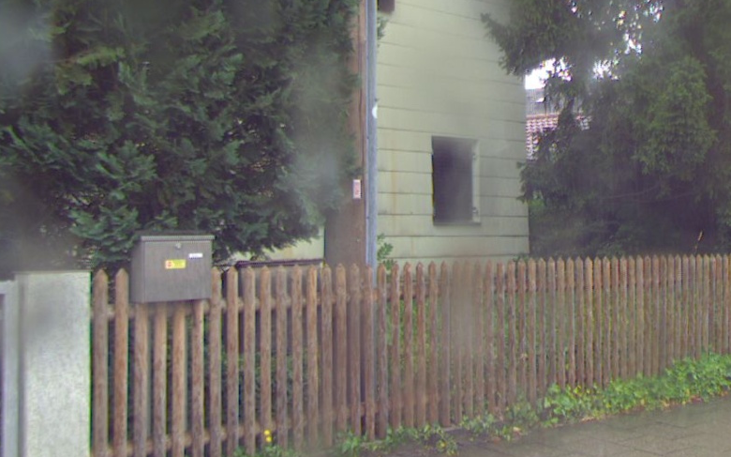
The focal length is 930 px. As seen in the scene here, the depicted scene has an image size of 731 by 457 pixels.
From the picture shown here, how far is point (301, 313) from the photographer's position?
516 cm

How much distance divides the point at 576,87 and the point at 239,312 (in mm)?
6458

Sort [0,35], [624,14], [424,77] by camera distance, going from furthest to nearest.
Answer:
[424,77]
[624,14]
[0,35]

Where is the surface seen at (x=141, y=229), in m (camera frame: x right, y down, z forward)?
(-1.12, 0.00, 4.82)

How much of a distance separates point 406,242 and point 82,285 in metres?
7.82

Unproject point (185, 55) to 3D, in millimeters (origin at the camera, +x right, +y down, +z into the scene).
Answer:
(-868, -808, 4612)

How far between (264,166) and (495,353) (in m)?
2.36

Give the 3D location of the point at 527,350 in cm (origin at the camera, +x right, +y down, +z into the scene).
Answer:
(127, 91, 718)

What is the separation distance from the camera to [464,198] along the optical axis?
12764mm

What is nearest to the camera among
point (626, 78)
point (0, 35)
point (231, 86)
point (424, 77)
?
point (0, 35)

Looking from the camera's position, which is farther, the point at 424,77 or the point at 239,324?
the point at 424,77

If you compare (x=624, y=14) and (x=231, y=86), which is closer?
(x=231, y=86)

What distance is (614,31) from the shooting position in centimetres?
1066

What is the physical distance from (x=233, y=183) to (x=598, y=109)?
6688mm

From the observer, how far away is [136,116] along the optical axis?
4623mm

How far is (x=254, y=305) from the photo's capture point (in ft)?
16.4

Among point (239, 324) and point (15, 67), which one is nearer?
point (15, 67)

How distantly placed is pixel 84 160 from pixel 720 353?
5.22 m

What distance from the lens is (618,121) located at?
9.86 metres

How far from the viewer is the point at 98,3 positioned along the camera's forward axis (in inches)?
174

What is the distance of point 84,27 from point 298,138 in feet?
4.38

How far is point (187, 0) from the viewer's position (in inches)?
184

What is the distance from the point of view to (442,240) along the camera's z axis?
40.7 ft
